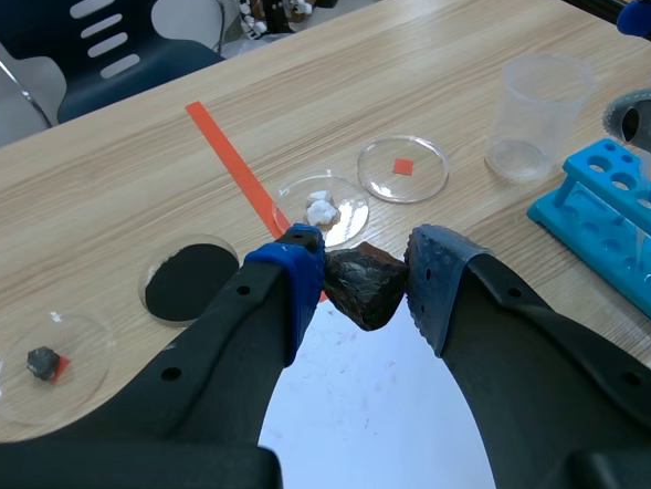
Would you say pixel x=102, y=372 lies more than 70 centimetres from where the camera is? Yes or no?
Answer: no
Any small dark stone in view? Yes or no?
Answer: yes
Where in the image do you see a dark brown mineral, and how far from the camera (in centimeters)?
Answer: x=364, y=287, 13.4 centimetres
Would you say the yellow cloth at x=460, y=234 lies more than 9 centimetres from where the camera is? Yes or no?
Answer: I'd need a view that shows the yellow cloth, and this one doesn't.
